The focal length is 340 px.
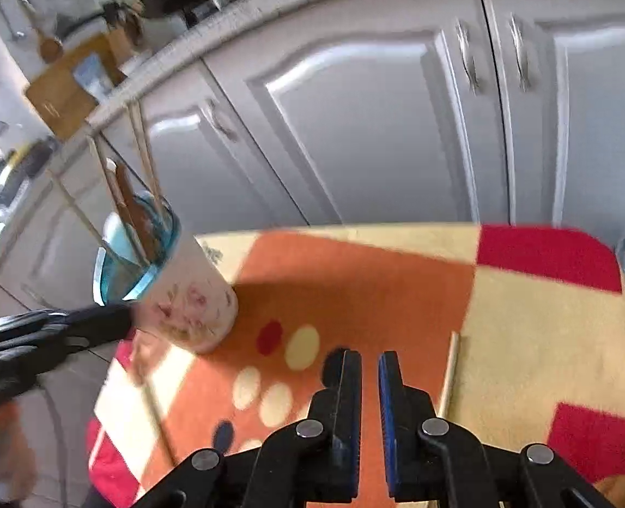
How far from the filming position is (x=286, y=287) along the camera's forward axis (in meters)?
0.340

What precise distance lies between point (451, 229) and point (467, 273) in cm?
5.2

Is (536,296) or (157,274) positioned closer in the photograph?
(536,296)

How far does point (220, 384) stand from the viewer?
0.303 m

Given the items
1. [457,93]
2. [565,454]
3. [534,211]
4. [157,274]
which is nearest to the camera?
[565,454]

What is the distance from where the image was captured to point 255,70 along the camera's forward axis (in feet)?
1.589

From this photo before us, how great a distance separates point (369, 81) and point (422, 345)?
1.264ft

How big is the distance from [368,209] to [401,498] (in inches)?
25.14

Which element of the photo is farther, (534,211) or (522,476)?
(534,211)

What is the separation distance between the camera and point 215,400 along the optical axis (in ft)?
0.961

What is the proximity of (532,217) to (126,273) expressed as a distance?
0.645 m

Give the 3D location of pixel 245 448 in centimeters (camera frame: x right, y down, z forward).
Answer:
(-6.2, 16.2, 24.7)

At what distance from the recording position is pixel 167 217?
0.282 meters

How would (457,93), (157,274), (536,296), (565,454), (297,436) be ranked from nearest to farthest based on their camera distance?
(297,436) < (565,454) < (536,296) < (157,274) < (457,93)

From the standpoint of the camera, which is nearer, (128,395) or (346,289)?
(346,289)

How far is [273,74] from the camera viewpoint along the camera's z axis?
48.5cm

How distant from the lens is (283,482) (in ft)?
0.200

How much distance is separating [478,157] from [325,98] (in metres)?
0.263

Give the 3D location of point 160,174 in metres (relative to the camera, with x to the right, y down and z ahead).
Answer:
(-0.404, -0.211, 0.804)

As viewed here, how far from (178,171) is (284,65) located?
427 mm

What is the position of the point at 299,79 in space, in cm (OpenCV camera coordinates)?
(-2.9, -27.4, 47.8)

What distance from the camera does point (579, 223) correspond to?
480 mm

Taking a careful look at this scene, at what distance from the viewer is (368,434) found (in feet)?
0.696
